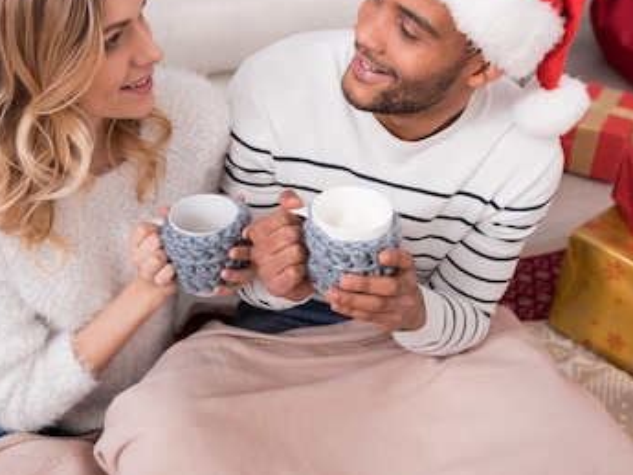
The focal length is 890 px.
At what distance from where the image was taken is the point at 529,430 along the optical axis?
1.25m

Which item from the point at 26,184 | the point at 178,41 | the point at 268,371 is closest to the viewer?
the point at 26,184

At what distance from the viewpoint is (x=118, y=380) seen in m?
1.41

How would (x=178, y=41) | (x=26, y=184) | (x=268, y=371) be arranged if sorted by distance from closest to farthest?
(x=26, y=184) < (x=268, y=371) < (x=178, y=41)

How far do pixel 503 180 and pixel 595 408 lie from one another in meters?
0.36

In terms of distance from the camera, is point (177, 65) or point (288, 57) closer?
point (288, 57)

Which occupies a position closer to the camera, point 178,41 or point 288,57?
point 288,57

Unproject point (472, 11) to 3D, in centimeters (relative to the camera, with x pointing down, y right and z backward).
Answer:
(-28, 19, -109)

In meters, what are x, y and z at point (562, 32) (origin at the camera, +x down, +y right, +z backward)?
(-0.27, 0.32, -1.15)

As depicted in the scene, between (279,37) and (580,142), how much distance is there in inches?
32.0

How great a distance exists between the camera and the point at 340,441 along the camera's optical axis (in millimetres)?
1226

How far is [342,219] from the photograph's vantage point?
3.50 feet

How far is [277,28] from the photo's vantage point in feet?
6.68

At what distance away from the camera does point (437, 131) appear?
1.28 m

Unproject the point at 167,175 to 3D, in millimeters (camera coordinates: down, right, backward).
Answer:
(-91, -216, -1282)

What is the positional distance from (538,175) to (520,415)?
0.34m

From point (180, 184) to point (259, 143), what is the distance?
13cm

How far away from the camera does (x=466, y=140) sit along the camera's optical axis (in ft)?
4.19

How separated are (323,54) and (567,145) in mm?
1158

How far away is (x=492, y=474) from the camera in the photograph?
1.22m

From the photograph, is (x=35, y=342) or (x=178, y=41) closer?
(x=35, y=342)

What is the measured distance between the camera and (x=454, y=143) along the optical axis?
4.19ft

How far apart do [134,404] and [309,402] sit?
237mm
